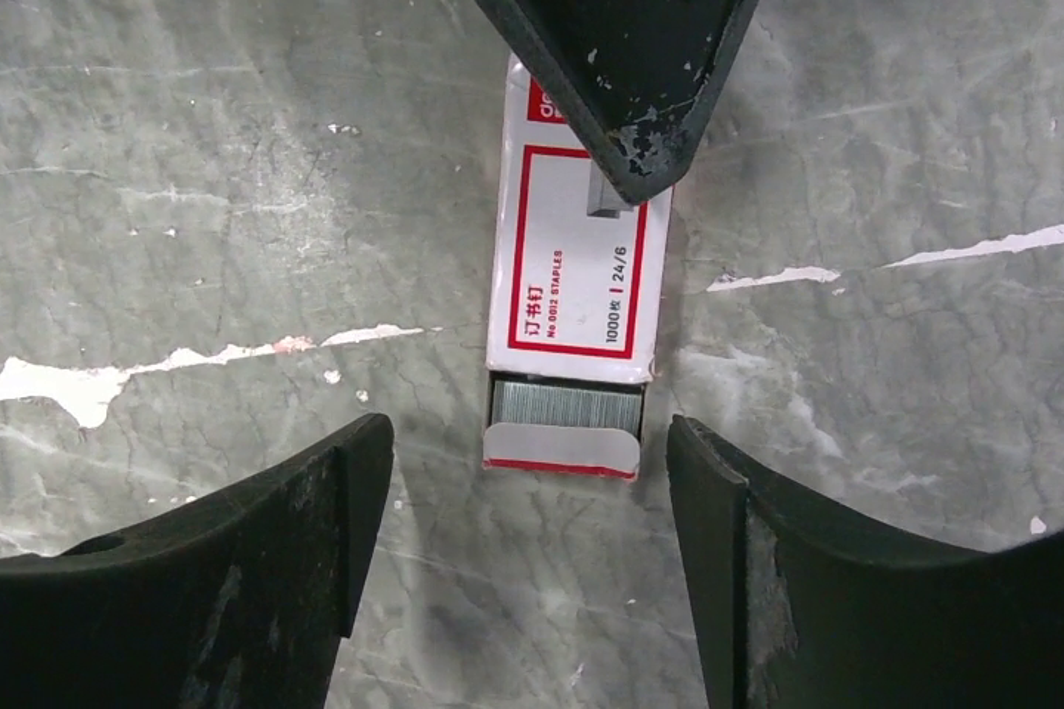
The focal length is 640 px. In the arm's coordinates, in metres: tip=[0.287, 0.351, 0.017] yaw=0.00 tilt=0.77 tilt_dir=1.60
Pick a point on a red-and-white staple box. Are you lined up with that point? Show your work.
Red-and-white staple box: at (572, 281)
Going straight down, the gripper lands at: (528, 430)
Error right in the image ≈ 0.010 m
Error up in the image ≈ 0.035 m
Image right, in the arm's axes = (cos(yaw), sin(yaw)) = (cos(0.00), sin(0.00)) = (1.000, 0.000)
Image up, in the arm's axes = (-sin(yaw), cos(yaw)) = (0.000, 1.000)
Move = error right × image right + error up × image up = 0.010 × (1.000, 0.000) + 0.035 × (0.000, 1.000) = (0.010, 0.035) m
New position = tip + move = (0.287, 0.351) + (0.010, 0.035) = (0.297, 0.386) m
Length of the move = √(0.010² + 0.035²) = 0.036 m
Lined up (within 0.02 m)? 0.036 ≥ 0.02, so no
